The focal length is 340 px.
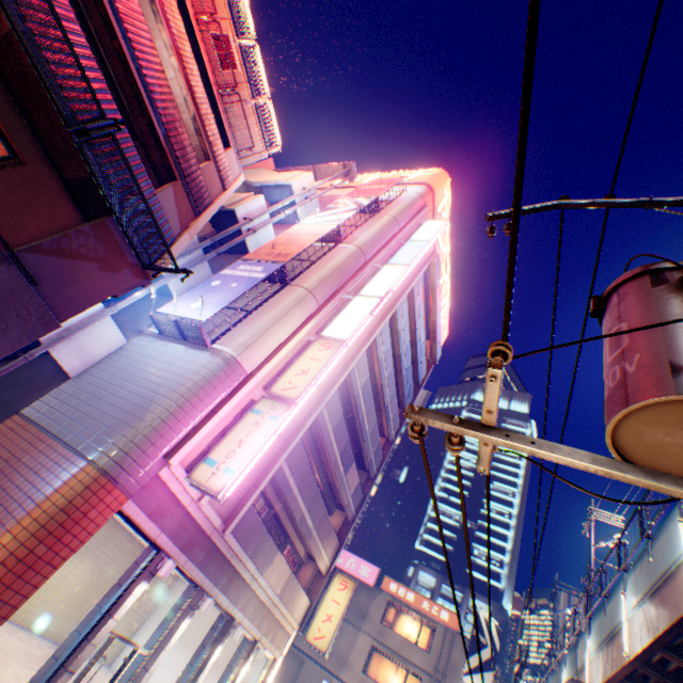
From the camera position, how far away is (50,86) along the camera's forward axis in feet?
17.4

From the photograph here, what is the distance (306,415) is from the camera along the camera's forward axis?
1485cm

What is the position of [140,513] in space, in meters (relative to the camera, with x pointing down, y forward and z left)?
(4.49, 8.91, 5.25)

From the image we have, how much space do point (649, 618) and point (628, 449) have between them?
1260 cm

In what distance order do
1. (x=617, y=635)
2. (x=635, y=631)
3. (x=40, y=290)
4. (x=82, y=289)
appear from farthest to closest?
(x=617, y=635) → (x=635, y=631) → (x=82, y=289) → (x=40, y=290)

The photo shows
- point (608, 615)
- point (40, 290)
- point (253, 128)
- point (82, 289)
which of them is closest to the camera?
point (40, 290)

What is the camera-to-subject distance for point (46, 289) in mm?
5824

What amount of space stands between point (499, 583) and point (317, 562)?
147 ft

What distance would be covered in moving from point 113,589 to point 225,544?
3325 millimetres

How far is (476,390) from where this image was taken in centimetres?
7850

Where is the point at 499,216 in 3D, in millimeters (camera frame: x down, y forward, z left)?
(-1826, 4973, -2308)

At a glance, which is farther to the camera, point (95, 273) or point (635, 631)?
point (635, 631)

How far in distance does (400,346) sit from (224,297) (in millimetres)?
14006

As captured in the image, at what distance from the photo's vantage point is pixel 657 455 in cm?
214

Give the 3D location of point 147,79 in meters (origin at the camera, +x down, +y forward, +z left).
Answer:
(-6.56, 8.55, 4.85)

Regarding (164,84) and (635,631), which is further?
(635,631)

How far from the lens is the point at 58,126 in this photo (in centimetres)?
584

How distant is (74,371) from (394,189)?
21862 millimetres

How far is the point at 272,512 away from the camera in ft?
53.4

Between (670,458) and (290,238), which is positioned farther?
(290,238)

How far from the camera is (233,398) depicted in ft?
34.7

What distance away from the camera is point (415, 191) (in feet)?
76.1

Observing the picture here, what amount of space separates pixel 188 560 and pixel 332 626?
1076cm
